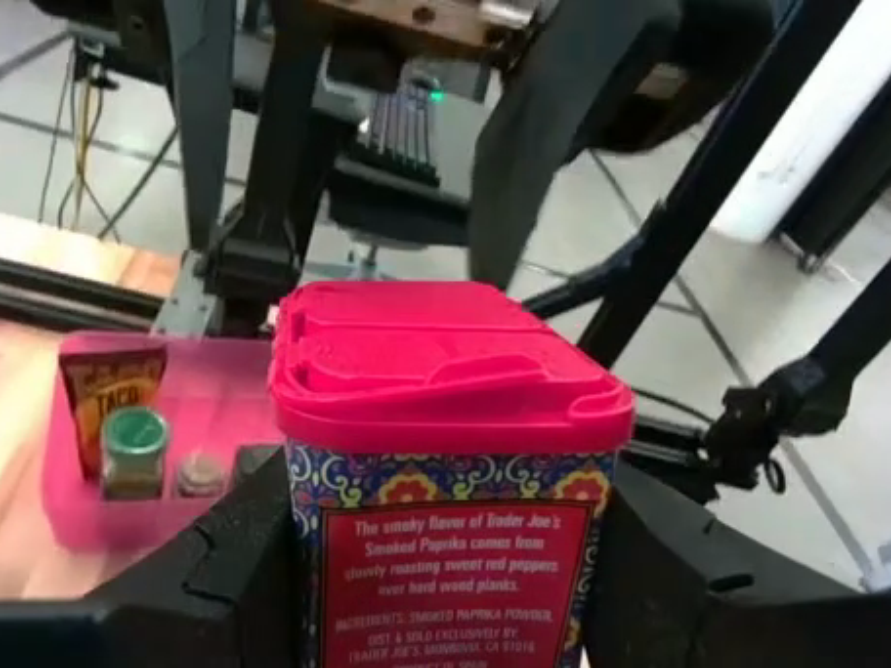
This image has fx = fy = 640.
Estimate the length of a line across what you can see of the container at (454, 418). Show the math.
Actual size ~ 4.0 cm
Opposite edges: (292, 490), (607, 493)
Apparent size = sqrt((607 - 292)**2 + (493 - 490)**2) = 315 px
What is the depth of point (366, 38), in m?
0.18
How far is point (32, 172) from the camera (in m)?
2.42
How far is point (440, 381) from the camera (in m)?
0.07
